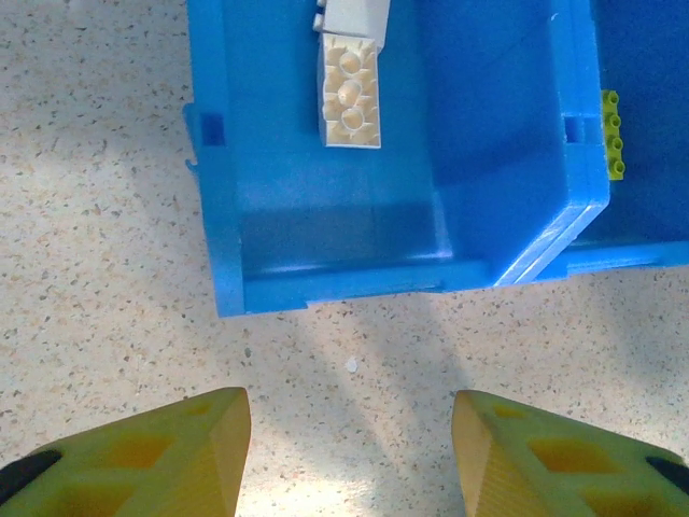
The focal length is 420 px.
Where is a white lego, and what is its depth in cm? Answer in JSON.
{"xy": [348, 59], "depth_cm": 23.8}
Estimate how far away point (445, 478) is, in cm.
27.2
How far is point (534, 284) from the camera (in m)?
0.30
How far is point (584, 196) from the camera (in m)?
0.17
